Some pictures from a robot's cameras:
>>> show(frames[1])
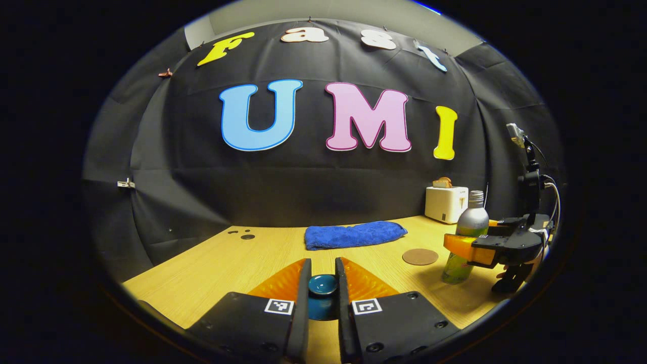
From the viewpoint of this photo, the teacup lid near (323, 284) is 103mm away.
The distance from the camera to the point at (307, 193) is 599mm.
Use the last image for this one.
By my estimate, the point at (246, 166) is 553mm from the camera.
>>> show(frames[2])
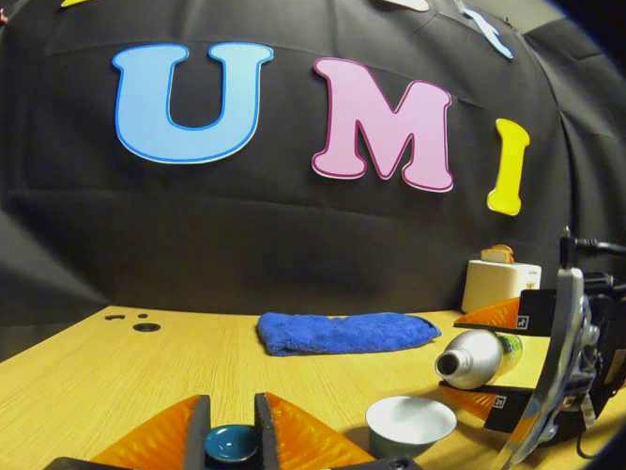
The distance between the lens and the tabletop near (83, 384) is 215mm.
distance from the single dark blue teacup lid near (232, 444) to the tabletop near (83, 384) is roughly 267mm
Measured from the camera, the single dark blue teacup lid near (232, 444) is 86mm away.
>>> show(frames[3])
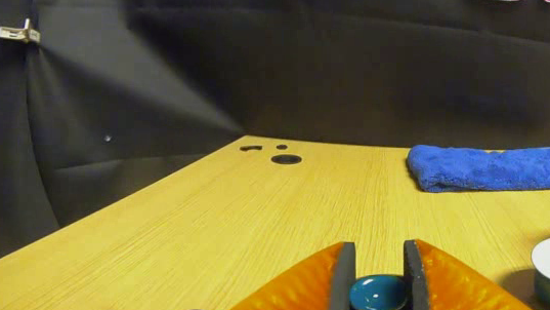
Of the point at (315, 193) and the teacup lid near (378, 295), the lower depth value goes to the teacup lid near (378, 295).
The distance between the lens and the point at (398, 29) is 493mm.
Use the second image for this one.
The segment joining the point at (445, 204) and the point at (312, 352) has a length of 502mm.
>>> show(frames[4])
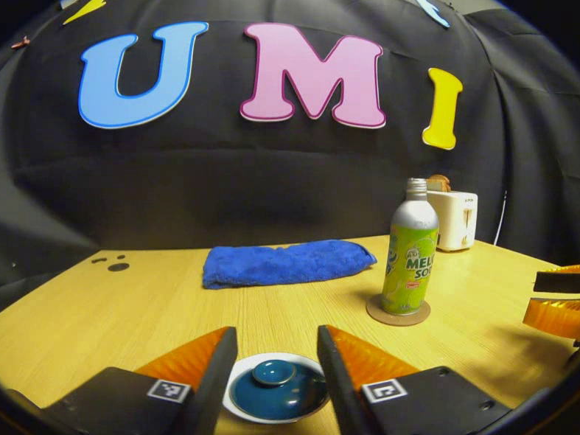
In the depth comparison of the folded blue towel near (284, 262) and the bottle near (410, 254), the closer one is the bottle.
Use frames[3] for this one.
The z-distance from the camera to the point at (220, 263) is 270mm.
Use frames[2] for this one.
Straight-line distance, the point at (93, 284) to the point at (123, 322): 142mm.
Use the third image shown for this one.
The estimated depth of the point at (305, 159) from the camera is 570mm.
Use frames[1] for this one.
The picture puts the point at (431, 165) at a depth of 609mm.
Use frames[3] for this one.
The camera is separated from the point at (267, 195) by 420mm.
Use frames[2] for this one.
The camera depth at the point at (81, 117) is 435mm.
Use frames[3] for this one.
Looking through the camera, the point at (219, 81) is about 641mm away.
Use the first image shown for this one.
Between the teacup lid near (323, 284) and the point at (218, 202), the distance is 630mm.
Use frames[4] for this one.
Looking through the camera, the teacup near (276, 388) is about 111mm away.
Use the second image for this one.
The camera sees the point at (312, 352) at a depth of 448mm.
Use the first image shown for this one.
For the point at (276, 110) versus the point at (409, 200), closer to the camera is the point at (276, 110).
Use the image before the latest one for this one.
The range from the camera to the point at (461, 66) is 490mm.
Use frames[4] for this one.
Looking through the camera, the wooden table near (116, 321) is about 224mm away.
